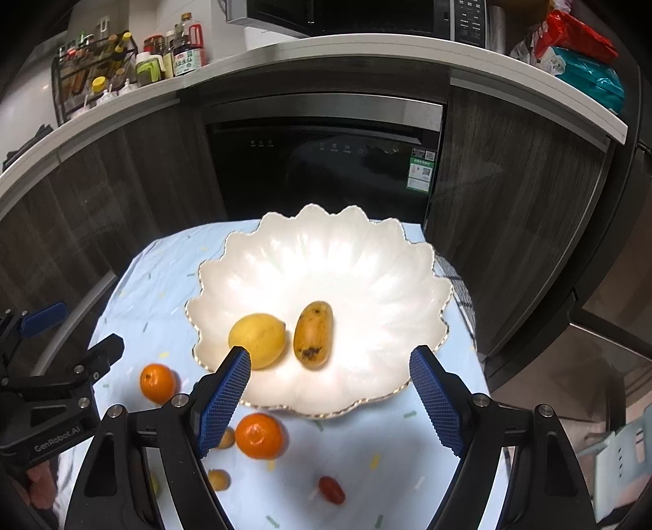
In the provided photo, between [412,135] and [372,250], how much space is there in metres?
0.229

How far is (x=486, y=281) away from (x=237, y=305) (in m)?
0.509

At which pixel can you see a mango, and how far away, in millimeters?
(313, 335), 228 millimeters

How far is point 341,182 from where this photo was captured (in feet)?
1.647

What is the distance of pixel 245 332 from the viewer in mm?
223

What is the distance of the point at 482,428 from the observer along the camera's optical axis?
0.057 m

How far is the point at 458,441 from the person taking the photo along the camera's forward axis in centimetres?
6.1

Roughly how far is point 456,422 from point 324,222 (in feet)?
1.050

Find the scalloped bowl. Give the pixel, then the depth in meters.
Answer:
[367, 261], 0.339 meters

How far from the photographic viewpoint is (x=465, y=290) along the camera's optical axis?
327 millimetres

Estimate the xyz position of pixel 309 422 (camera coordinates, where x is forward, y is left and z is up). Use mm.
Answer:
(217, 19, -138)

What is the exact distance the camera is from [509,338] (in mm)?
556

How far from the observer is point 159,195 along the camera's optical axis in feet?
1.747

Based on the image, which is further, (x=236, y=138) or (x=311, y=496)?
(x=236, y=138)

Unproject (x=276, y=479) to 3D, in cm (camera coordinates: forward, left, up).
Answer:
(17.4, 4.9, -18.2)

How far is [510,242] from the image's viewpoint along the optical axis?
0.402 m

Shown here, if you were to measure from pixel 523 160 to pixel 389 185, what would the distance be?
0.267m

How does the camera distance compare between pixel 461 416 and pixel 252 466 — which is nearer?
pixel 461 416

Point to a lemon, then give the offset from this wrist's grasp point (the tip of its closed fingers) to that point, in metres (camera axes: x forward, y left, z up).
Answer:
(258,341), offset (0.093, 0.067, -0.019)

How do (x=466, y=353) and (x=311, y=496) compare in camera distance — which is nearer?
(x=311, y=496)
